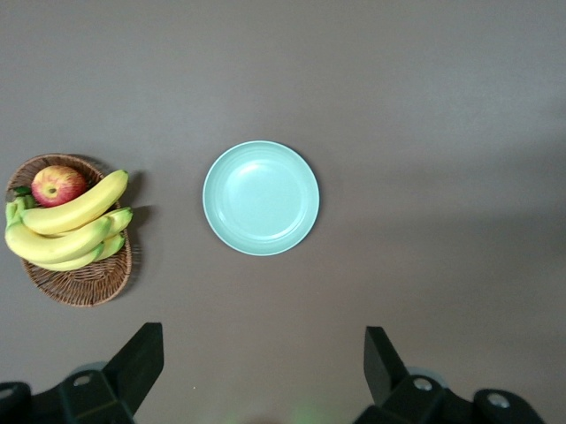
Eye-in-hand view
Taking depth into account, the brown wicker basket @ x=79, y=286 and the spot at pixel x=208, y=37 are 50.9 cm apart.
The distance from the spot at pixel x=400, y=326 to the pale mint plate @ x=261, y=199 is 35.7 cm.
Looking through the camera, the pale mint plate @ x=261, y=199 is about 60.5 cm away.
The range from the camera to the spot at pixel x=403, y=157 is 58.6 cm.
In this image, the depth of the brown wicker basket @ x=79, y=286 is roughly 64.3 cm.
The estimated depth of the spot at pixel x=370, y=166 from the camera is 59.1 cm.
